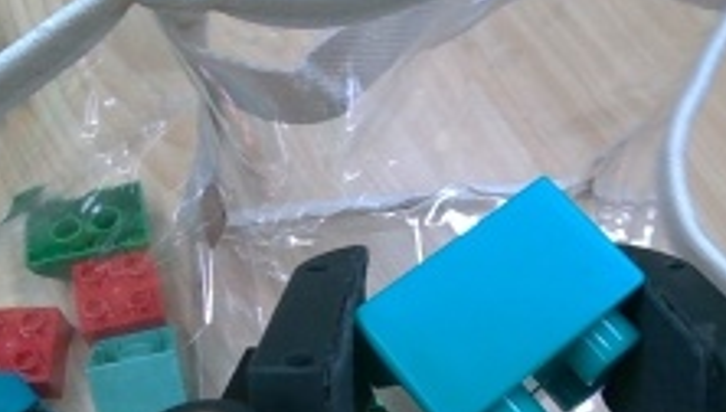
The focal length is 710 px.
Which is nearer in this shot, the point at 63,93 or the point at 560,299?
the point at 560,299

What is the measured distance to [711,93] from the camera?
407 millimetres

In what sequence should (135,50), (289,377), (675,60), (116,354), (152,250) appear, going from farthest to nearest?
(675,60)
(135,50)
(152,250)
(116,354)
(289,377)

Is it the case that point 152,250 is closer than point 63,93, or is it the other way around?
point 152,250

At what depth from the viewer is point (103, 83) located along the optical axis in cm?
37.2

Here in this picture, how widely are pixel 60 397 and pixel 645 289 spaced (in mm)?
259

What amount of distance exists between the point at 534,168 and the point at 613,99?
0.07 m

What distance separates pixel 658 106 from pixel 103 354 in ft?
1.04

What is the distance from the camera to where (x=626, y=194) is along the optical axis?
0.36 meters

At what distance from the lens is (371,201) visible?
346mm

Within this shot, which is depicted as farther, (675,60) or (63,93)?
(675,60)

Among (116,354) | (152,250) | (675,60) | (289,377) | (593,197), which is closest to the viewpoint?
(289,377)

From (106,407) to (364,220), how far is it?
139mm

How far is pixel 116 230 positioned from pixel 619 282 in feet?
0.83

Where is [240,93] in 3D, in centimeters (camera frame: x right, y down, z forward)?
(-2.9, -2.7, 17.7)

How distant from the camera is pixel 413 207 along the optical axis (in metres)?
0.35

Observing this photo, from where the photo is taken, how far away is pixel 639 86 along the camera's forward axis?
0.41 m

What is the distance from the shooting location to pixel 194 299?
31.2 cm

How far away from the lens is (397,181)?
355 millimetres

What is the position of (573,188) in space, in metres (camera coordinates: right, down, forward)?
(0.109, -0.009, 0.360)

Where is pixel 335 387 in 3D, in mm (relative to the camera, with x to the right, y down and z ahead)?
(-3, 19, 73)

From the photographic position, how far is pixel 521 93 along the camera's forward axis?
394 mm

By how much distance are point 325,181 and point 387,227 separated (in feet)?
0.13
